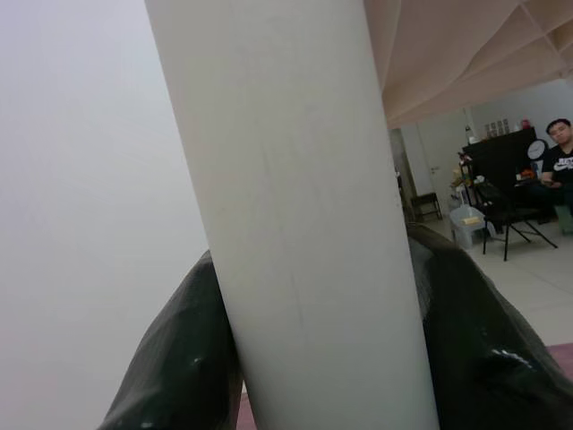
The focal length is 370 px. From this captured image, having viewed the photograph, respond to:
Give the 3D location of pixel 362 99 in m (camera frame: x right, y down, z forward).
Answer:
(0.012, -0.019, 0.059)

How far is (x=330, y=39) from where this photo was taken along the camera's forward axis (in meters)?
0.057

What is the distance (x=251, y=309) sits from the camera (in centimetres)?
6.1

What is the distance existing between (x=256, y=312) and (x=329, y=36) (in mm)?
46

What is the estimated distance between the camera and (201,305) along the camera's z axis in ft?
0.207

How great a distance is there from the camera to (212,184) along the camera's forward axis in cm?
6.0

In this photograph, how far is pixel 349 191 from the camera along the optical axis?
0.057 m

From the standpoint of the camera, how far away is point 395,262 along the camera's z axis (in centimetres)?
6.0

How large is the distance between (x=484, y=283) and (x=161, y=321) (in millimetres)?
56

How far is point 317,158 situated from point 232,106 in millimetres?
16

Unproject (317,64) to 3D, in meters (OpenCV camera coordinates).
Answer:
(0.004, -0.023, 0.056)

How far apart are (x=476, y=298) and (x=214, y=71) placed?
0.182 ft

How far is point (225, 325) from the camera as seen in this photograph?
6.4 cm

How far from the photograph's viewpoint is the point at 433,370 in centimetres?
6.0

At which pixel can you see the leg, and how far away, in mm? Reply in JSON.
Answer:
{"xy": [295, 224], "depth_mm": 56}
